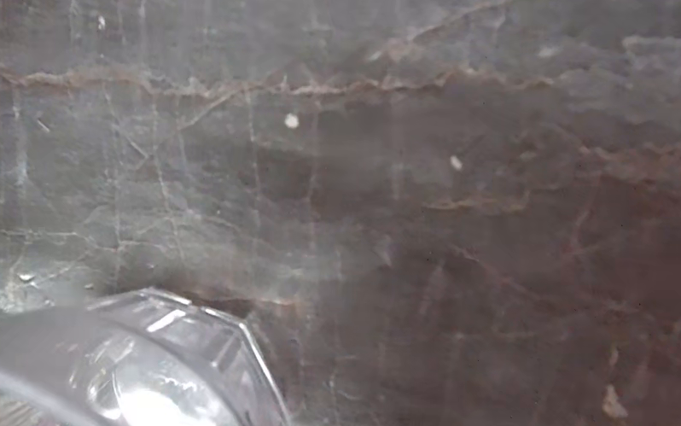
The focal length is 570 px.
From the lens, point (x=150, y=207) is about 0.14 m away.
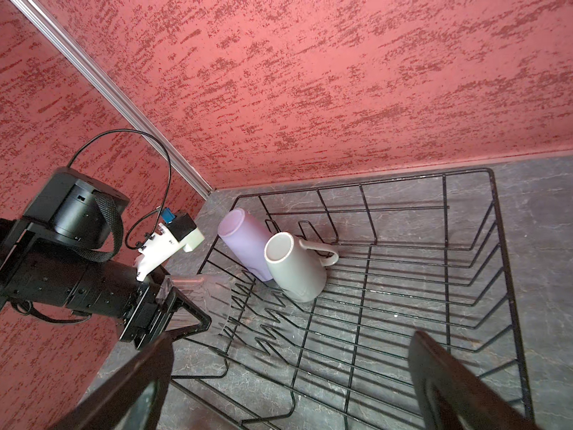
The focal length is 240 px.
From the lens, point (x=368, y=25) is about 0.36 m away.
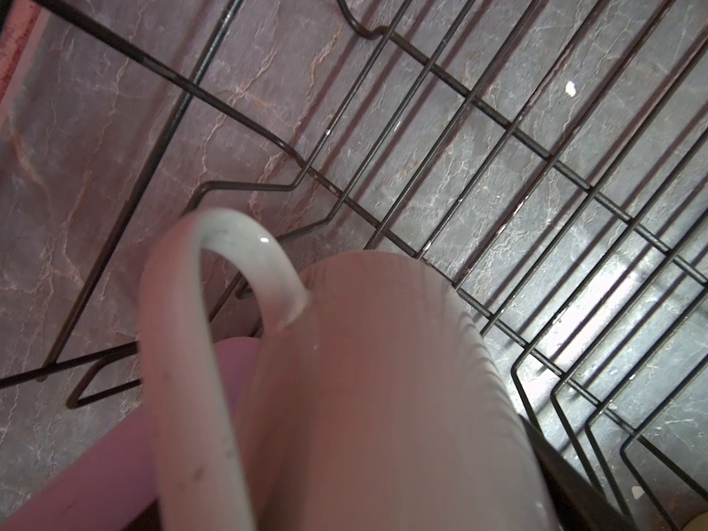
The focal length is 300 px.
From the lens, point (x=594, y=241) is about 0.17 m away.
